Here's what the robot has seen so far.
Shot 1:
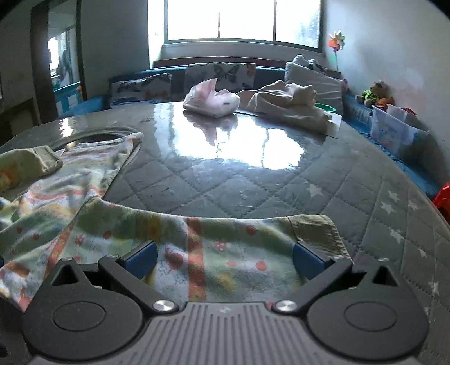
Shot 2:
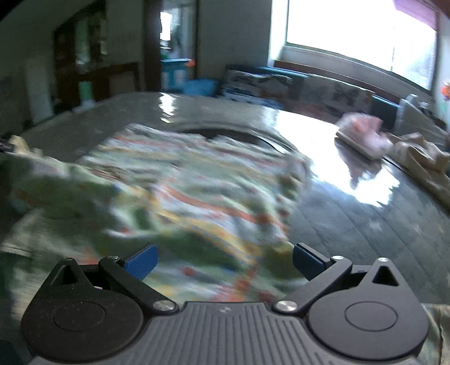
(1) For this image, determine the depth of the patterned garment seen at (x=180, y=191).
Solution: 9.3 in
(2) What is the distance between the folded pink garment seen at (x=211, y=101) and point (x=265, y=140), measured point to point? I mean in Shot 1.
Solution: 6.3 in
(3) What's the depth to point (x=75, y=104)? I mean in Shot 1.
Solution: 104.9 in
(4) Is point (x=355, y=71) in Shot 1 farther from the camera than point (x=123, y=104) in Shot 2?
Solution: yep
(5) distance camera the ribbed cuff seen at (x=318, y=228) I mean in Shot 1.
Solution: 6.4 in
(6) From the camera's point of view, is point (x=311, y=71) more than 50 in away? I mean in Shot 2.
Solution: yep
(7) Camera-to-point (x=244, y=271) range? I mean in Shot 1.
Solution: 5.5 in
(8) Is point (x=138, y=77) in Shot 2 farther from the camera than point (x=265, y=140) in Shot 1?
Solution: yep
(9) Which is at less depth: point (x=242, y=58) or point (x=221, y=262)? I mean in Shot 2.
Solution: point (x=221, y=262)
